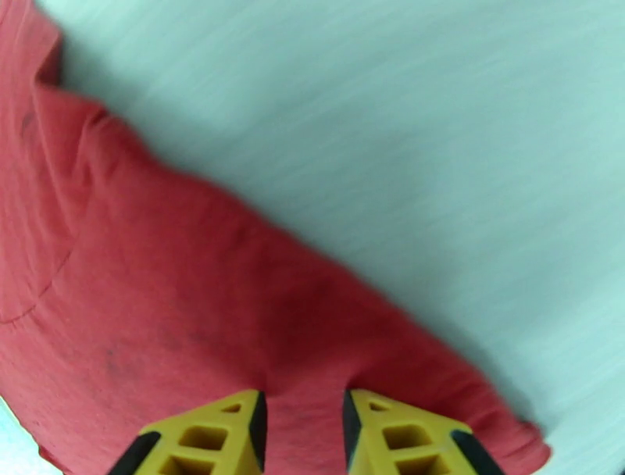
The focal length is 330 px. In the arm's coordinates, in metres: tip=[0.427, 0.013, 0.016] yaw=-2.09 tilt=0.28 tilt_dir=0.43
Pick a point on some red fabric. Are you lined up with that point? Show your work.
Red fabric: pixel (152, 299)
Spot straight below the gripper: (320, 404)
Error right in the picture ≈ -0.050 m
Error up in the picture ≈ 0.030 m
Picture right, in the arm's axes = (cos(yaw), sin(yaw)) = (cos(-2.09), sin(-2.09)) = (-0.496, -0.868)
Picture up, in the arm's axes = (-sin(yaw), cos(yaw)) = (0.868, -0.496)
Move = error right * picture right + error up * picture up = -0.050 * (-0.496, -0.868) + 0.030 * (0.868, -0.496) = (0.051, 0.029) m
Goal = tip + move = (0.427, 0.013) + (0.051, 0.029) = (0.478, 0.042) m
Length of the move = sqrt(0.051^2 + 0.029^2) = 0.059 m
Lined up (within 0.02 m)? 0.059 >= 0.02, so no
